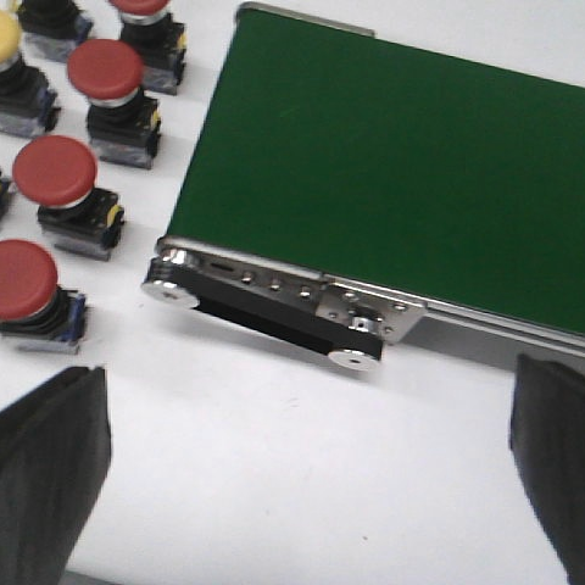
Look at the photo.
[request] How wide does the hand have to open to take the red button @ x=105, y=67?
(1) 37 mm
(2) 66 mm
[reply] 1
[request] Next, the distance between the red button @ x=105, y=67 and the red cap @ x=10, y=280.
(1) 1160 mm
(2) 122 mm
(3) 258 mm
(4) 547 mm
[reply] 2
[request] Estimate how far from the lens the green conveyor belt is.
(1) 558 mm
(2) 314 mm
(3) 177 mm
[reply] 2
